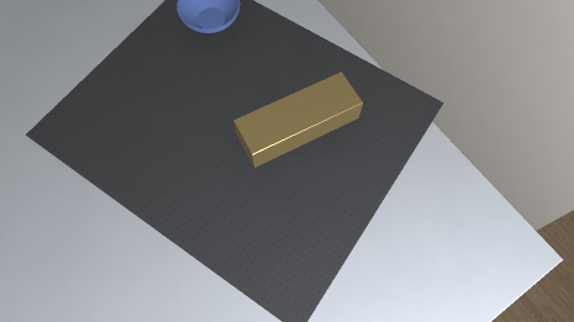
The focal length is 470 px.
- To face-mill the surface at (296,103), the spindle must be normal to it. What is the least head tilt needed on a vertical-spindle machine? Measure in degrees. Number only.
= 0
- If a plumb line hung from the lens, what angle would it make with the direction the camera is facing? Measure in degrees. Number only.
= 24
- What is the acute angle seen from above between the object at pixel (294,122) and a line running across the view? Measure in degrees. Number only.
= 28
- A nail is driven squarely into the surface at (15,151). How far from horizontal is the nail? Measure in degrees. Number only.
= 90
